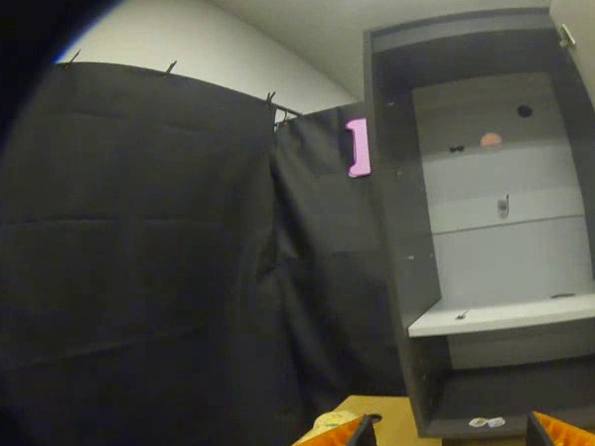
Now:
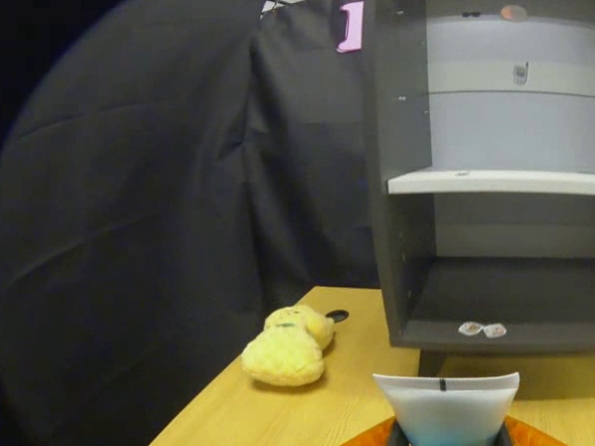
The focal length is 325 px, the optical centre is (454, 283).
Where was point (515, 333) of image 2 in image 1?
[513, 422]
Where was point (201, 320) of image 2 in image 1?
[245, 419]
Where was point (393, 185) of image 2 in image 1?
[411, 330]
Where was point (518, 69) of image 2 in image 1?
[500, 202]
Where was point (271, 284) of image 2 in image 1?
[310, 393]
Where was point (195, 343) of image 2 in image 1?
[239, 437]
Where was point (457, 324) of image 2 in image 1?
[468, 420]
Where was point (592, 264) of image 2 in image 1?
[577, 362]
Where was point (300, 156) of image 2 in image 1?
[329, 281]
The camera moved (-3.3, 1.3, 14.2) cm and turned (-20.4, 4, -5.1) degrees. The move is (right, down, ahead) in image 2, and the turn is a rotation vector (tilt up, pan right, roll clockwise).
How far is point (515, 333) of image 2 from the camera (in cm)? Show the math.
Match in image 1: (513, 422)
Lens distortion: too large to triangulate
Estimated depth ≈ 39.0 cm
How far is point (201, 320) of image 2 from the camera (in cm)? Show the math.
Match in image 1: (245, 419)
Lens distortion: too large to triangulate
Estimated depth ≈ 70.6 cm
